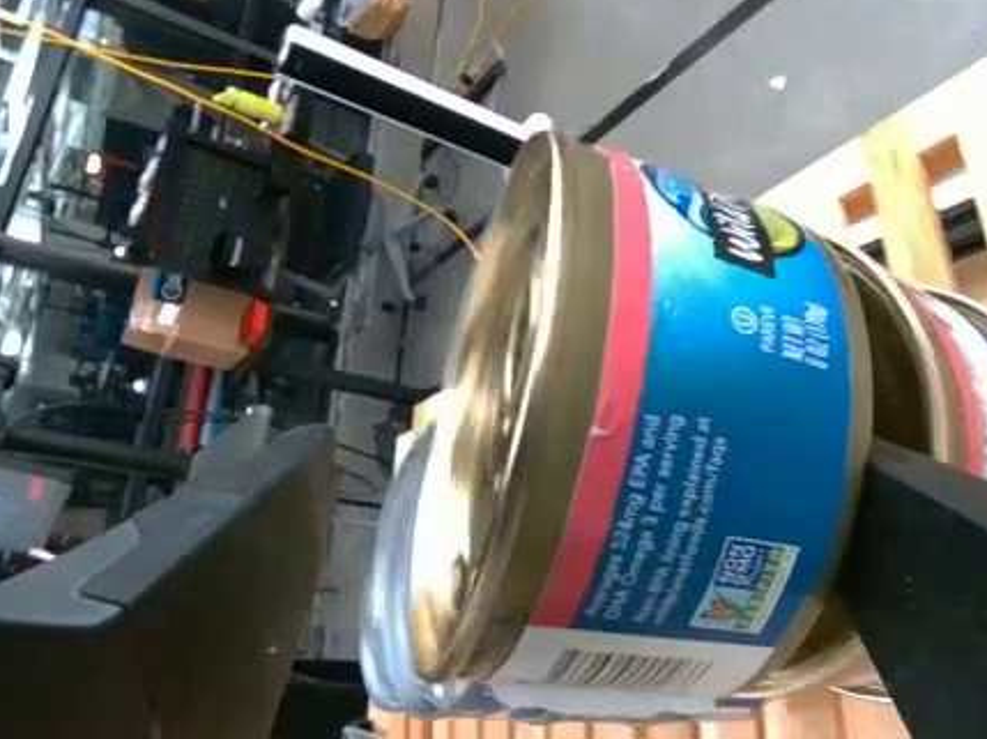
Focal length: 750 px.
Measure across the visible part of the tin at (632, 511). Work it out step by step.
True size ≈ 6.8 cm
Edges: (587, 691), (712, 193)
Size in the image = √((712 - 587)² + (691 - 193)²) = 513 px
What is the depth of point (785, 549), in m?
0.090
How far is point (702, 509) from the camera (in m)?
0.087
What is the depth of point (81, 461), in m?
1.240
